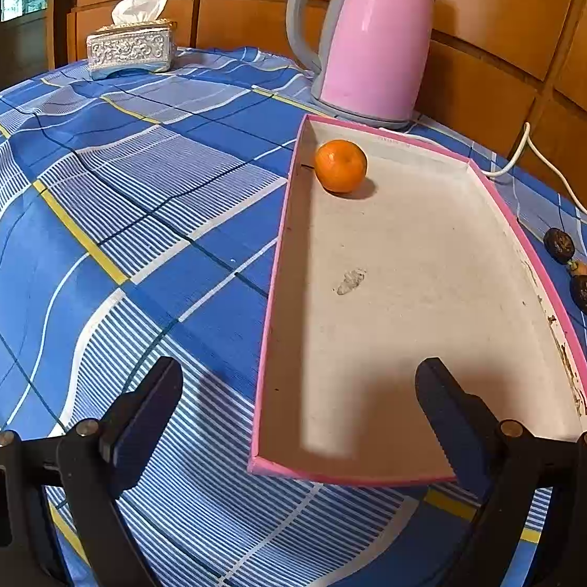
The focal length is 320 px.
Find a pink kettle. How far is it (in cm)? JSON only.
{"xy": [369, 61], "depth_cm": 32.3}
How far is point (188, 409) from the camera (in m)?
0.125
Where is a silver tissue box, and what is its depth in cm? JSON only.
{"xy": [137, 45], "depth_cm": 43.4}
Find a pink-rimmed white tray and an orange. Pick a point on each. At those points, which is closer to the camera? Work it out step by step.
Pink-rimmed white tray: at (407, 269), depth: about 20.2 cm
Orange: at (340, 162), depth: about 22.7 cm
Comparison: 20.2 < 22.7
Closer: pink-rimmed white tray
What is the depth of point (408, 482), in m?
0.090
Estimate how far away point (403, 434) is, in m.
0.127
